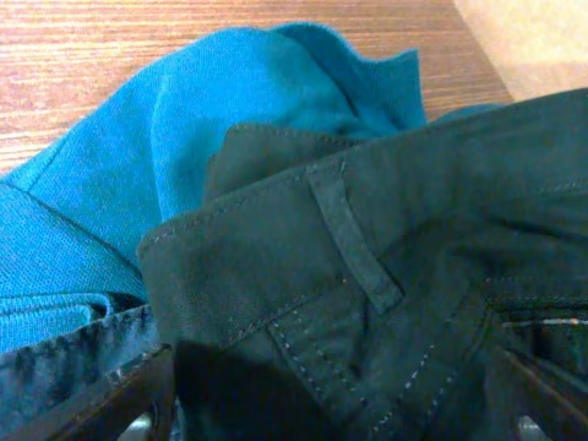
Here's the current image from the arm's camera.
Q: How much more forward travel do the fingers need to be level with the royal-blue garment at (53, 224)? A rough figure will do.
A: Around 5 cm forward.
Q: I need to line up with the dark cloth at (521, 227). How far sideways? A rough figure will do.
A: Estimate: 7 cm to the right.
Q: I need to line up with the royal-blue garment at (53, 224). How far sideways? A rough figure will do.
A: For the royal-blue garment at (53, 224): 10 cm to the left.
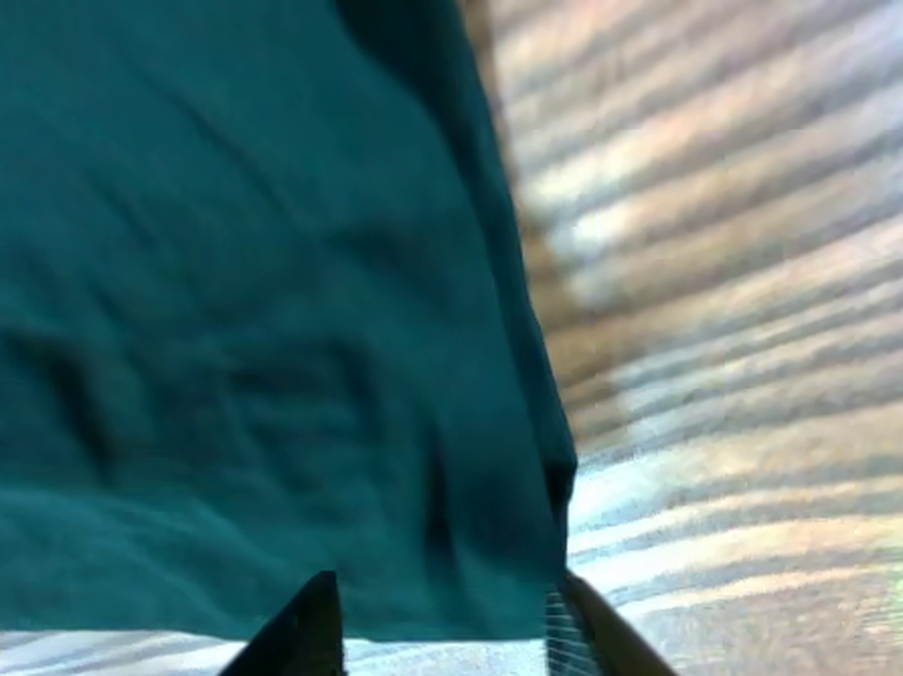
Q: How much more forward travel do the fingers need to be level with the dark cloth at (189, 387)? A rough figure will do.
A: Around 4 cm forward.
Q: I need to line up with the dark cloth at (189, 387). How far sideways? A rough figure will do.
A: Estimate: 5 cm to the left.
